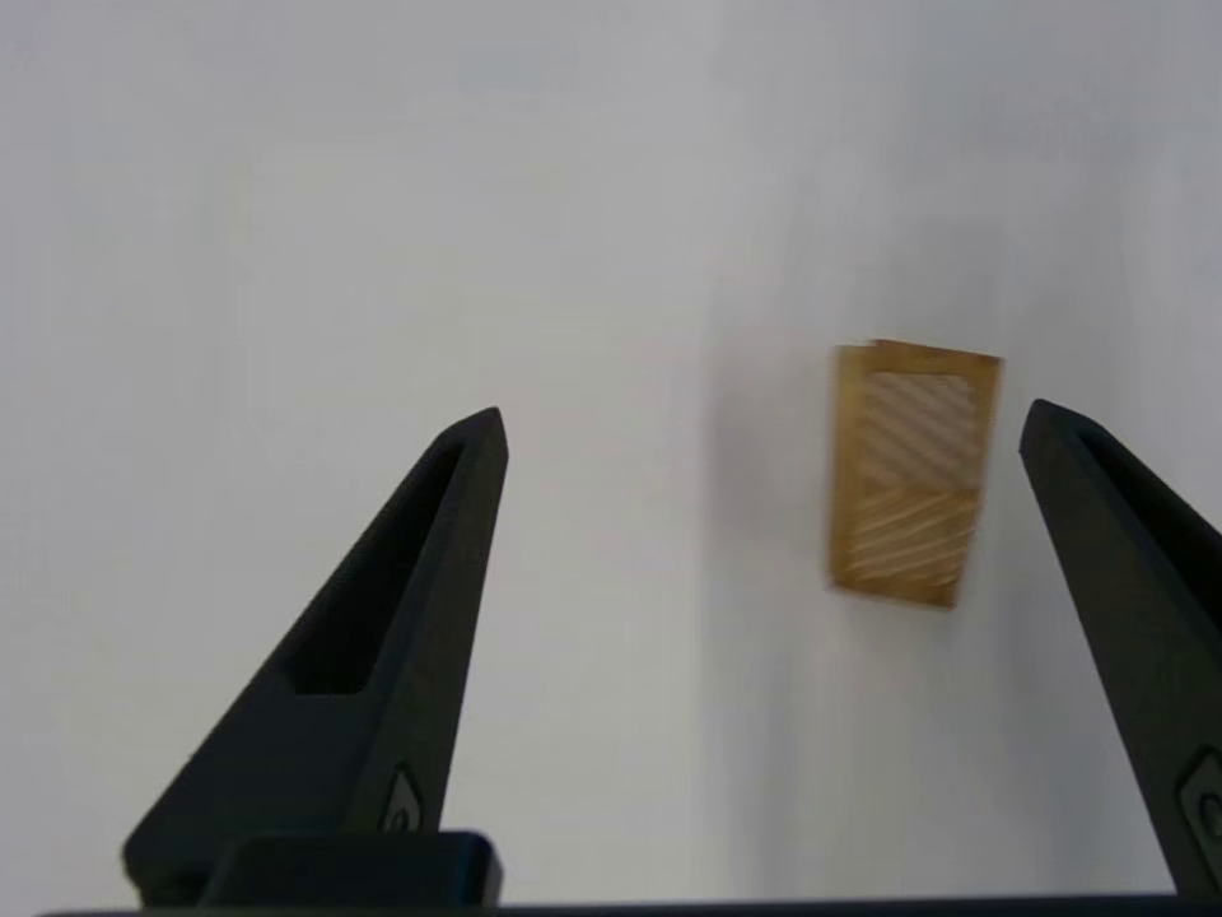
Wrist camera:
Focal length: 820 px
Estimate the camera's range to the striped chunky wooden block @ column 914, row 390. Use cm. 20 centimetres.
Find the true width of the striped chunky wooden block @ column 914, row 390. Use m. 0.04 metres.
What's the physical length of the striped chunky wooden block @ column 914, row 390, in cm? 6 centimetres.
